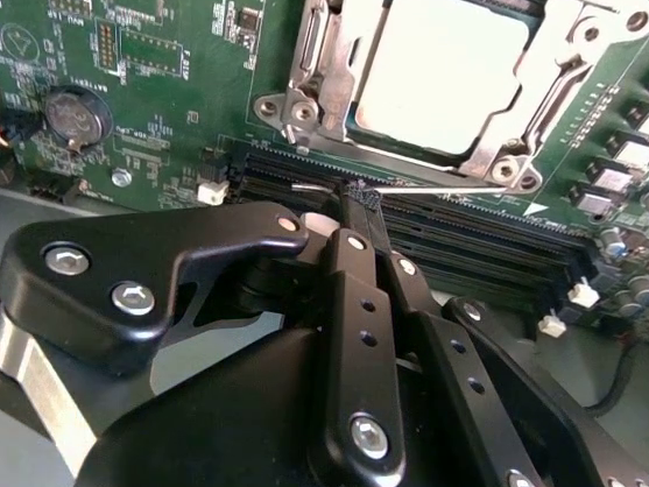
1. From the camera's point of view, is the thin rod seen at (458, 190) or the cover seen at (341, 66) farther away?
the thin rod
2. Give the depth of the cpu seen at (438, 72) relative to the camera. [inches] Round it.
5 inches
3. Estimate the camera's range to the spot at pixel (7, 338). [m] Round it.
0.08 metres
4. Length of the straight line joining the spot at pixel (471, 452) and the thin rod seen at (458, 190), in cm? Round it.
11 centimetres
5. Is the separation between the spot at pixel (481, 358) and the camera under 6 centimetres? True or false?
false
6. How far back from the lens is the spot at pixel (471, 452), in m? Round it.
0.07 metres
